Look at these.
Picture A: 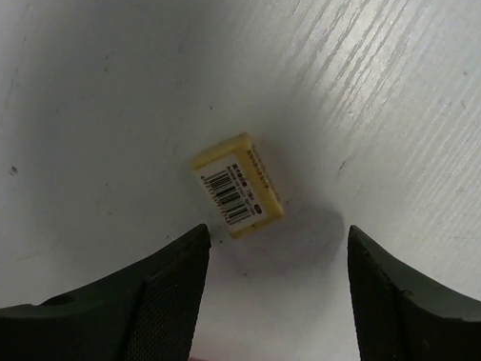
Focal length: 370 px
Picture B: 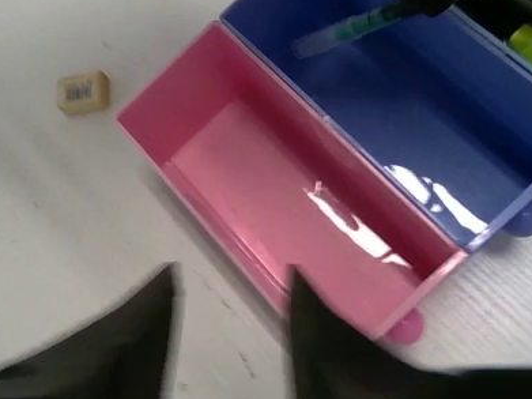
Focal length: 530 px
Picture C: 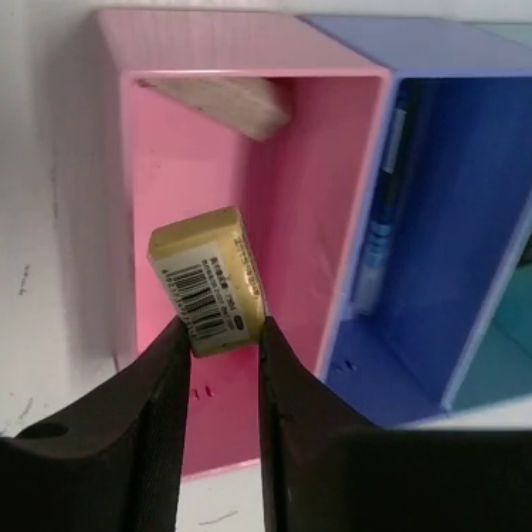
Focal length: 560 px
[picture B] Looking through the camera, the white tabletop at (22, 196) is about 361 millimeters away.
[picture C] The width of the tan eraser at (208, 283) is 22 millimeters.
